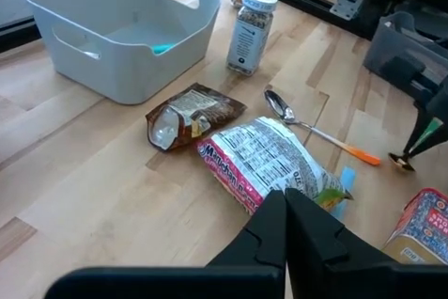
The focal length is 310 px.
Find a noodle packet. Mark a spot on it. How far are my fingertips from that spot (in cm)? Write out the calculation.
Where the fingertips would meet: pixel (282, 201), depth ≈ 11.0 cm
Noodle packet: pixel (266, 163), depth ≈ 26.4 cm
Ahead = object depth - fingertip depth = 26.4 - 11.0 = 15.4 cm
Right of the fingertips ≈ 0.0 cm
Down from the fingertips ≈ -0.7 cm
Total distance = sqrt(ahead^2 + right^2 + down^2) = sqrt(15.4^2 + 0.0^2 + (-0.7)^2) = 15.4 cm
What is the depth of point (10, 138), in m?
0.277
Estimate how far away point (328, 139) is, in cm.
38.9
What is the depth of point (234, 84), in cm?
42.1
